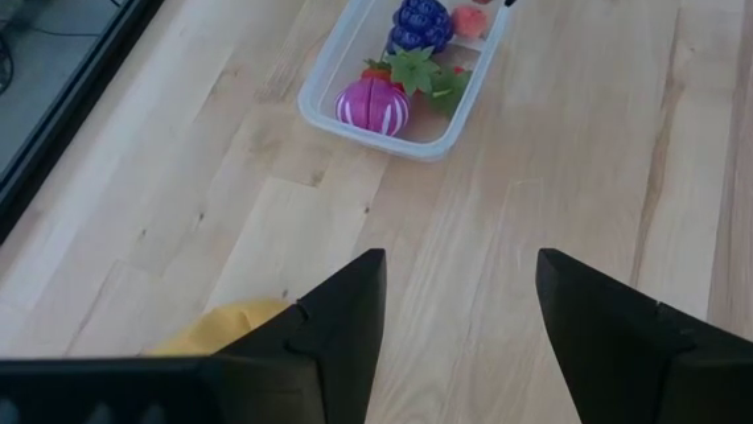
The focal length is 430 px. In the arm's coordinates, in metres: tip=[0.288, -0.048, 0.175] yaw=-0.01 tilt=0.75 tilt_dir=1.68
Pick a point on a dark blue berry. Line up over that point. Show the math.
Dark blue berry: pixel (420, 16)
Where the gripper would land: (473, 334)
Gap right in the picture ≈ -0.030 m
Gap up in the picture ≈ 0.226 m
Picture right, in the arm's axes = (cos(yaw), sin(yaw)) = (cos(-0.01), sin(-0.01)) = (1.000, -0.010)
Picture up, in the arm's axes = (-sin(yaw), cos(yaw)) = (0.010, 1.000)
Move = gap right * picture right + gap up * picture up = -0.030 * (1.000, -0.010) + 0.226 * (0.010, 1.000) = (-0.028, 0.226) m
Goal = tip + move = (0.288, -0.048) + (-0.028, 0.226) = (0.260, 0.178) m
Distance to move = sqrt((-0.028)^2 + 0.226^2) = 0.228 m
Lined up to begin with (within 0.02 m)? 0.228 >= 0.02, so no
